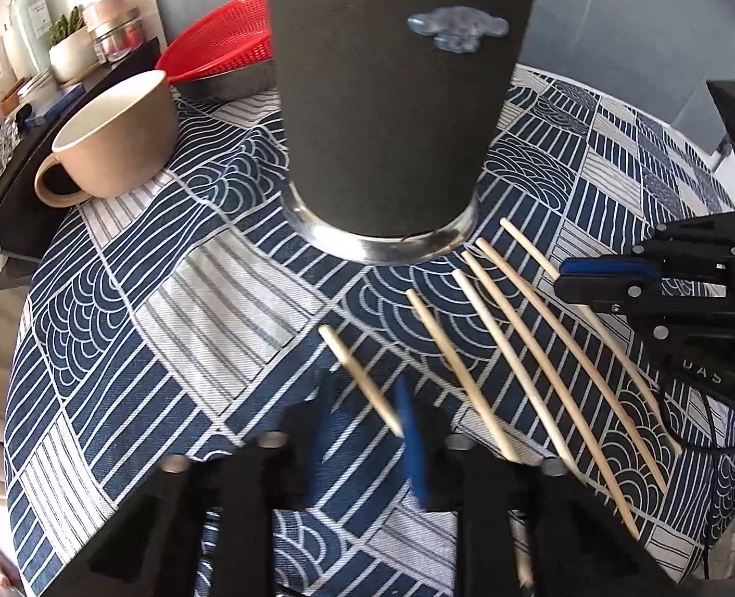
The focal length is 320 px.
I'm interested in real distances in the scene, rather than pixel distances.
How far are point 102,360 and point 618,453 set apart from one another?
27.1 centimetres

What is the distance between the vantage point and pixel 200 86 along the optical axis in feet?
0.679

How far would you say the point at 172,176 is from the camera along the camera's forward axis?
0.183 metres

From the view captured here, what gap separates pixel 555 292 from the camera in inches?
5.92

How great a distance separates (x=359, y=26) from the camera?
0.219ft

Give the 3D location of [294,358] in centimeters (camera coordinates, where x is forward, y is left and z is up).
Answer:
(13.2, 3.1, -2.5)

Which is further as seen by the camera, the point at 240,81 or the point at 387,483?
the point at 240,81

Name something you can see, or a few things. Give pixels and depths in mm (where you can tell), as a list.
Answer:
- tall dark holder (391, 97): 88 mm
- red basket (219, 56)
- beige mug (115, 134): 129 mm
- dark shelf (30, 166)

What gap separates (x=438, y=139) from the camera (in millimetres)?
104

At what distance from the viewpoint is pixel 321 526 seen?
0.099 metres

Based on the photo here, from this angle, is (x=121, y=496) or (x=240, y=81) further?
(x=240, y=81)

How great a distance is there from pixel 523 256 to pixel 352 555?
6.71 inches

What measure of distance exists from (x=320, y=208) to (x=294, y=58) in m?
0.074

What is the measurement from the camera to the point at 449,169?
4.73 inches

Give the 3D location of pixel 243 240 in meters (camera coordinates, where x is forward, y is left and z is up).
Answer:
(0.159, 0.065, 0.031)

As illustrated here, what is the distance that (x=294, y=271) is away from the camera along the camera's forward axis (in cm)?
15.2

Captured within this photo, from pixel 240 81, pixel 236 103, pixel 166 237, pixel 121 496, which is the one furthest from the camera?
pixel 236 103

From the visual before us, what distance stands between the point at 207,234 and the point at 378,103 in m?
0.113
